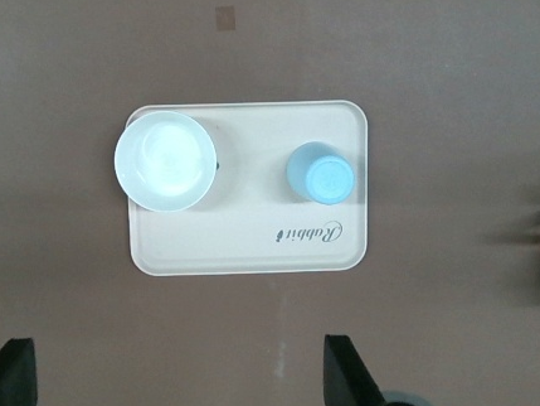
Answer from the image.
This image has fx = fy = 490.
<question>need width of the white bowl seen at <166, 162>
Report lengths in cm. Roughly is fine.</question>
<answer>12</answer>
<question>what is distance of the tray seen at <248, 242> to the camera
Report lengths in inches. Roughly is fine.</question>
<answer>25</answer>
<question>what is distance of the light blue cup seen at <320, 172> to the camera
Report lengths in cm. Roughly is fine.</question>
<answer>54</answer>
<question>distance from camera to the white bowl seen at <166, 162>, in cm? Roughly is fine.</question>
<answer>61</answer>
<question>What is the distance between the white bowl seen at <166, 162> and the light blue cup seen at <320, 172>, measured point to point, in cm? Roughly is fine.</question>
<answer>19</answer>
